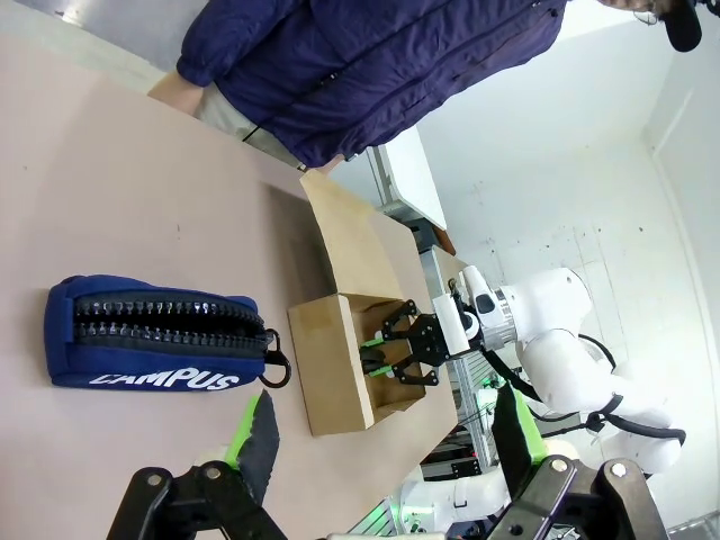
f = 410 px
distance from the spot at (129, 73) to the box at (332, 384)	1.439 metres.
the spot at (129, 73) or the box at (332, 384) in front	The box at (332, 384).
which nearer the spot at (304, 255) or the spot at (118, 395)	The spot at (118, 395).
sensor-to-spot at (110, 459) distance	0.274 metres.
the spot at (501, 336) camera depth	0.554 metres.
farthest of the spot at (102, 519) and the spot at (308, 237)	The spot at (308, 237).
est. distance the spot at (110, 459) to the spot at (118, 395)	0.059 metres.
